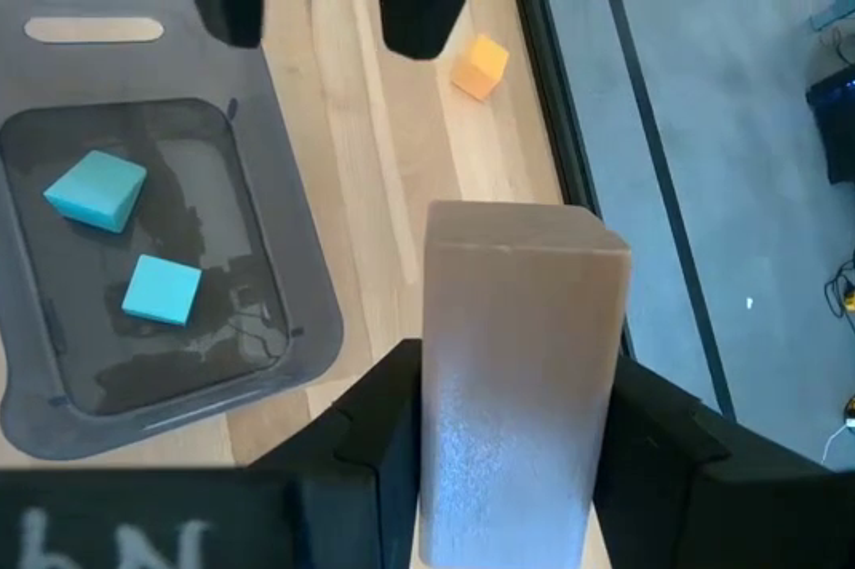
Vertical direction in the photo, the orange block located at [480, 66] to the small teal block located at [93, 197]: down.
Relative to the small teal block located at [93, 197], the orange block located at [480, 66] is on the right in the image.
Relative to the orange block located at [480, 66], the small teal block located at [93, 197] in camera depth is closer.
